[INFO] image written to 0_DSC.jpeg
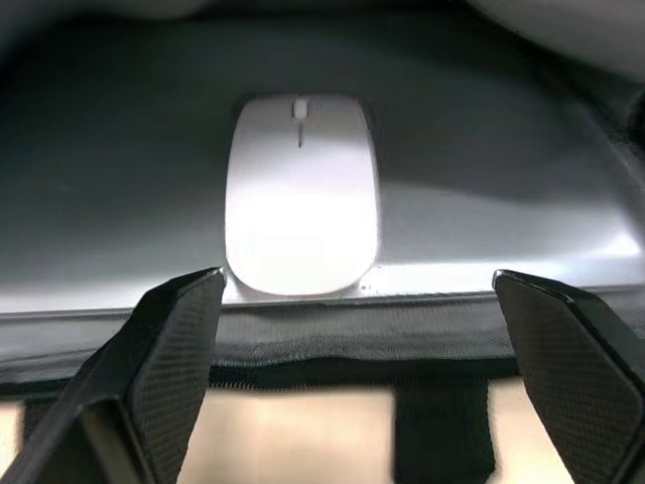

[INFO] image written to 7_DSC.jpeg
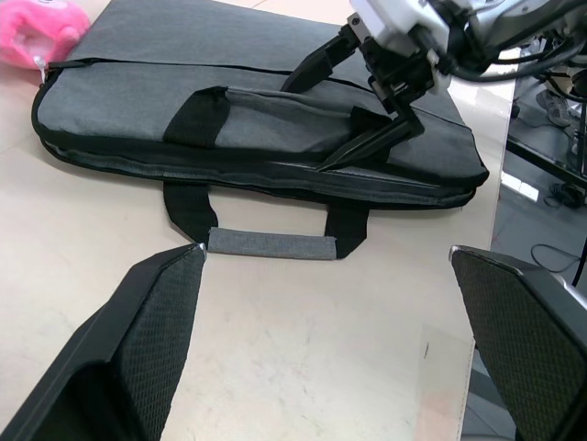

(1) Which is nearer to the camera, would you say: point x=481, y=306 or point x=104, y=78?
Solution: Point x=481, y=306
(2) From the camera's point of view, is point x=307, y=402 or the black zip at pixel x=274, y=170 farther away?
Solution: The black zip at pixel x=274, y=170
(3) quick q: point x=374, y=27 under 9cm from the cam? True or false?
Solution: False
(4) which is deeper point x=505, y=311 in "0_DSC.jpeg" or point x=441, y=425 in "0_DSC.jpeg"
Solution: Point x=441, y=425 in "0_DSC.jpeg"
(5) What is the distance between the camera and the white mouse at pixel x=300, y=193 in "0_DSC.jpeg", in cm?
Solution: 14.0cm
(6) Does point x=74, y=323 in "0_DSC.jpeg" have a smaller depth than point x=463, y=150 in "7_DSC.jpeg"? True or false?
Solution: True
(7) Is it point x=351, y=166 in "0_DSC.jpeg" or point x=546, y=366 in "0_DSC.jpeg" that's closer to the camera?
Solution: Point x=546, y=366 in "0_DSC.jpeg"
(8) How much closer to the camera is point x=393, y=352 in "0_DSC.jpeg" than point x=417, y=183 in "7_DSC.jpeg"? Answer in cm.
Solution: 14.6cm
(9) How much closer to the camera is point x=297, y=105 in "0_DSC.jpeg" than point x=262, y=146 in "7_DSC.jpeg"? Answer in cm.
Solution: 10.0cm
